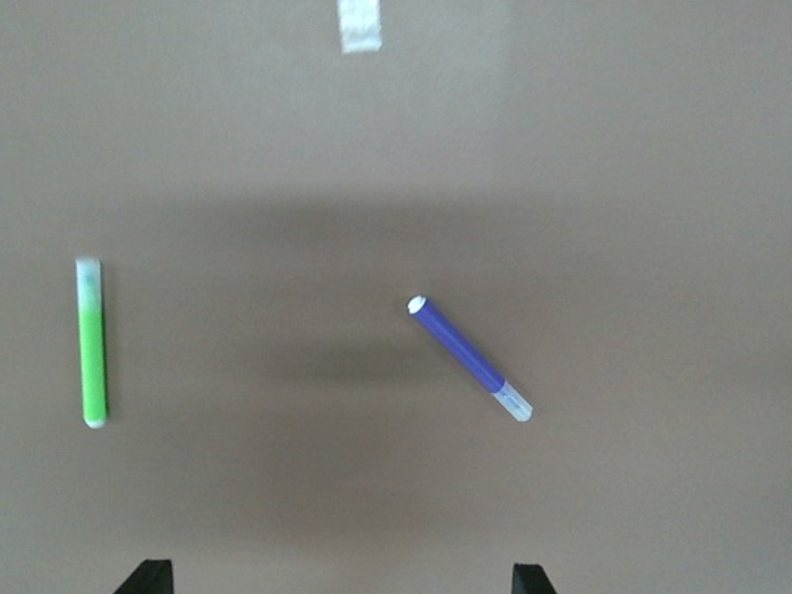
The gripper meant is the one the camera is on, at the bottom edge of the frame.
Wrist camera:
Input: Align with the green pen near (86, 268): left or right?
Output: left
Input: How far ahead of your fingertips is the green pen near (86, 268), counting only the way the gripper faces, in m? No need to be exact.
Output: 0.25 metres
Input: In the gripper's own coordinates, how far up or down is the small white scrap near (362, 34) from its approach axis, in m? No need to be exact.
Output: 0.24 metres up
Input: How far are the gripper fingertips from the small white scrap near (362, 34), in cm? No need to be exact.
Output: 32 centimetres
